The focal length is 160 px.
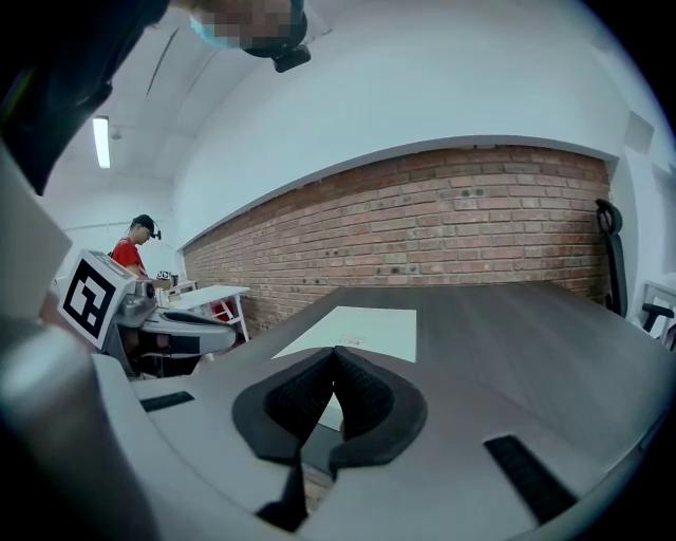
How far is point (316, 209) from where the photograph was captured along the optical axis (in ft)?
3.206

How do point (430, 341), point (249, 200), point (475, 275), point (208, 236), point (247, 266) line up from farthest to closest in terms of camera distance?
1. point (208, 236)
2. point (247, 266)
3. point (249, 200)
4. point (475, 275)
5. point (430, 341)

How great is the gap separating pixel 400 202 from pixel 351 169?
1.130 feet

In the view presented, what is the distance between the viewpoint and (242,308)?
1604 mm

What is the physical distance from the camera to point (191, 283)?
2.345m

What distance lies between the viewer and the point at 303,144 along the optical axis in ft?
2.612

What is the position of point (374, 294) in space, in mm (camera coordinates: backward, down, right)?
(-750, 134, 186)

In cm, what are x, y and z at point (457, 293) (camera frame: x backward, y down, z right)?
(-58.2, 11.5, 52.2)

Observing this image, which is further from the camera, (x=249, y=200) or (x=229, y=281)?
(x=229, y=281)

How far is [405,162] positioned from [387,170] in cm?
10.2

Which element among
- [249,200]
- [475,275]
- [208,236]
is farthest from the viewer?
[208,236]

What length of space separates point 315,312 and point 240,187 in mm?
1208

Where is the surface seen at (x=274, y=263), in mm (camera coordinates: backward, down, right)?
(-1232, -22, -495)

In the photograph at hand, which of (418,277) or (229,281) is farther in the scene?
(229,281)

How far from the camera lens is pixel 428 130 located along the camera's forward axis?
1.655 ft

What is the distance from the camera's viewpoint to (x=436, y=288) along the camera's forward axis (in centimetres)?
67.7

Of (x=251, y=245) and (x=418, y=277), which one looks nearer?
(x=418, y=277)

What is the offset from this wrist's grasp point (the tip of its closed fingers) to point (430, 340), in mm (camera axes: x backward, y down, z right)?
(-230, 129, 238)

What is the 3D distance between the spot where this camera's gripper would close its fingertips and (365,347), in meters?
0.205

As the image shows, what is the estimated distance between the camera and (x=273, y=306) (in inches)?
52.19

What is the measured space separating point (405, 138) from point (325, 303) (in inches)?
32.35

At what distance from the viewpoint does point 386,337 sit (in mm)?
295

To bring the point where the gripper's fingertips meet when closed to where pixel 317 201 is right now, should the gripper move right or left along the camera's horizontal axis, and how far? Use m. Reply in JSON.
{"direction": "left", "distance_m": 0.110}

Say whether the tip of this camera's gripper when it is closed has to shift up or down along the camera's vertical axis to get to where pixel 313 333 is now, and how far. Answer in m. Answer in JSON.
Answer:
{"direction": "down", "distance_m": 0.102}

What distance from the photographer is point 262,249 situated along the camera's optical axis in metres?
1.281

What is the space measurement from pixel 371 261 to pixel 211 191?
183.7 cm

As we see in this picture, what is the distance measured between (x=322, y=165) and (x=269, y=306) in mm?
1191
